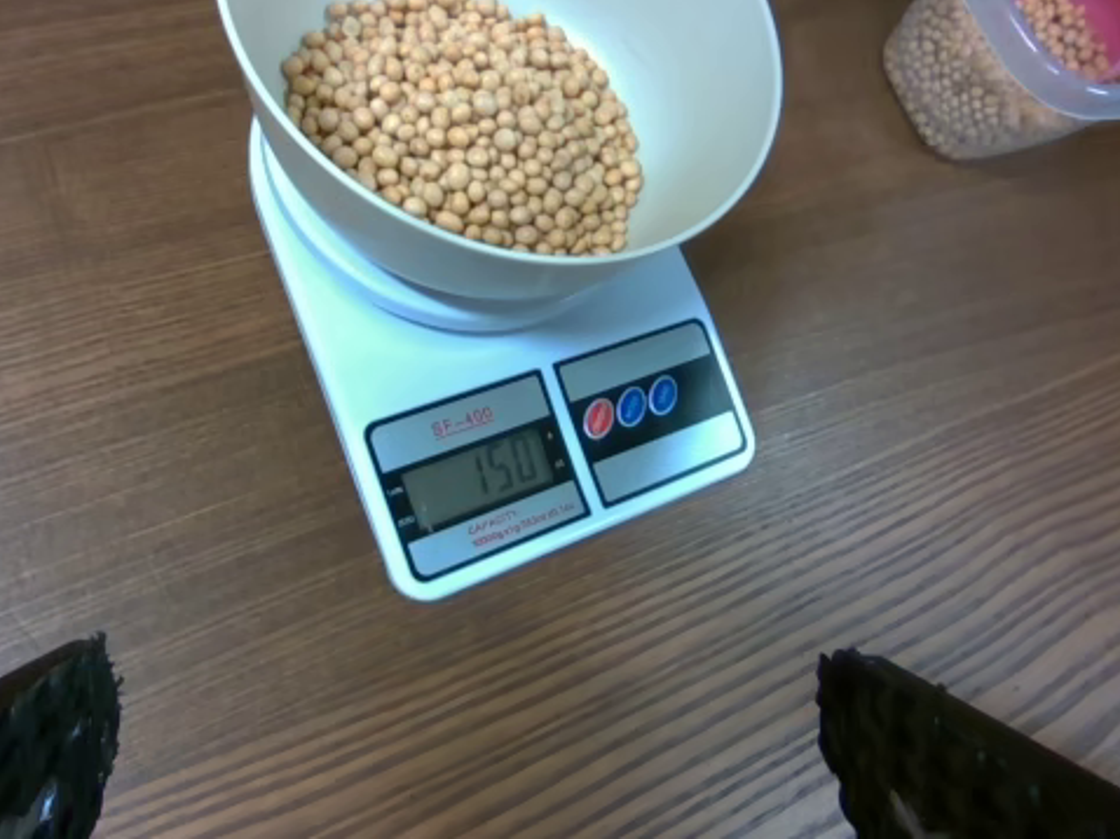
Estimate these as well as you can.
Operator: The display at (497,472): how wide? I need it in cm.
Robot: Roughly 2.0 centimetres
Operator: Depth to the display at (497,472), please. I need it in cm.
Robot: Roughly 26.3 centimetres
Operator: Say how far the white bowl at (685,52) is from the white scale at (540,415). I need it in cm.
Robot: Roughly 13.6 centimetres
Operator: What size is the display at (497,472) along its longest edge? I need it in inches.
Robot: Roughly 2.0 inches
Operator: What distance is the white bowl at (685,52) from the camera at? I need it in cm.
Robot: Roughly 26.3 centimetres
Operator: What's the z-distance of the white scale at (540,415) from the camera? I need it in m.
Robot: Roughly 0.271 metres
